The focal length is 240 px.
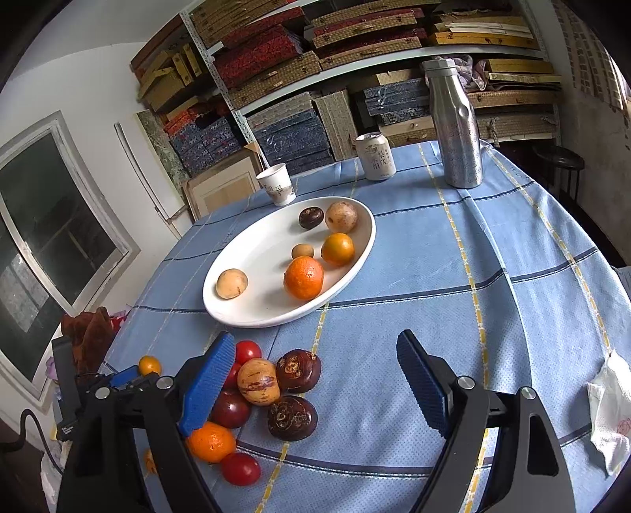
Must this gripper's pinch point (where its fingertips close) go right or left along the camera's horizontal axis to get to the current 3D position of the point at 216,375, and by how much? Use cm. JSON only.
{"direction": "left", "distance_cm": 4.4}

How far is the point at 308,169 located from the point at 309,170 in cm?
1.2

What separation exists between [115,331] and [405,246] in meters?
0.919

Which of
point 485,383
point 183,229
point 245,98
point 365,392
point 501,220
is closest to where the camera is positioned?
point 485,383

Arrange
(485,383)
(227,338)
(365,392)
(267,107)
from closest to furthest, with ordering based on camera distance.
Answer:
(227,338) → (485,383) → (365,392) → (267,107)

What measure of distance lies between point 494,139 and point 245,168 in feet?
4.594

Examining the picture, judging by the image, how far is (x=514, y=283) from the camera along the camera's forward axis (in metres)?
0.182

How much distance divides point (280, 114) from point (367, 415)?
1.415 metres

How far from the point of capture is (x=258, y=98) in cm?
106.5

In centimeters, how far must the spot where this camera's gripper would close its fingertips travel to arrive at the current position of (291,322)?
14.2

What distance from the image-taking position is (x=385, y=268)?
27.3cm

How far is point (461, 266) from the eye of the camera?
22.7 cm

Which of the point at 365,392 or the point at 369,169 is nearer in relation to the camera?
the point at 365,392

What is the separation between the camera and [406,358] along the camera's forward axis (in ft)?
0.317

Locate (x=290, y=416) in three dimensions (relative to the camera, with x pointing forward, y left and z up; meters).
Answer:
(0.162, 0.021, -0.113)

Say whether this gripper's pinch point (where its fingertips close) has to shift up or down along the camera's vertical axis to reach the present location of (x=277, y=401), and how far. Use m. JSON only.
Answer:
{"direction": "down", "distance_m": 0.072}

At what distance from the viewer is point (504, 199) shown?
267 mm

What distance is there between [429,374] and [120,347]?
1.838ft

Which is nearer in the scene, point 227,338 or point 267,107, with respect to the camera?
point 227,338

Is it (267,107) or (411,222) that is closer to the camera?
(411,222)

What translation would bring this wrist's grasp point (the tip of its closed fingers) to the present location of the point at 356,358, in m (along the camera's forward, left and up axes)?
(0.075, -0.034, -0.043)

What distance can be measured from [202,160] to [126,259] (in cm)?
84.3

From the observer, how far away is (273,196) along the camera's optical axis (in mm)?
524

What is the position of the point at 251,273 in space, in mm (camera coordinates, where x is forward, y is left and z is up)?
(359, 100, -7)

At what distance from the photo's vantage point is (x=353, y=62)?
0.865m

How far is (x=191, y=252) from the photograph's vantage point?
0.557 metres

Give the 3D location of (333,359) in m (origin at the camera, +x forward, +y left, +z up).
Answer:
(0.213, -0.014, -0.083)
